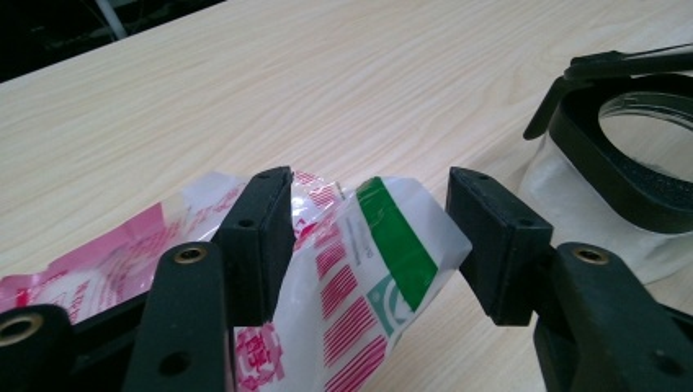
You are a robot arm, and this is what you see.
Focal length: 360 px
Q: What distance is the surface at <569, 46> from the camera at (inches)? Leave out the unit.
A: 13.1
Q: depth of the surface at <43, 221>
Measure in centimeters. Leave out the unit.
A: 24.1
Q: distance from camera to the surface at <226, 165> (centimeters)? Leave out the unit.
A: 26.3
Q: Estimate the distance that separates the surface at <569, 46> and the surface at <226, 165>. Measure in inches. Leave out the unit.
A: 13.0
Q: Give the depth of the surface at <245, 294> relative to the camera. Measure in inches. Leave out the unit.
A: 3.1
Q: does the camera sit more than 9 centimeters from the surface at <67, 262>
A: yes
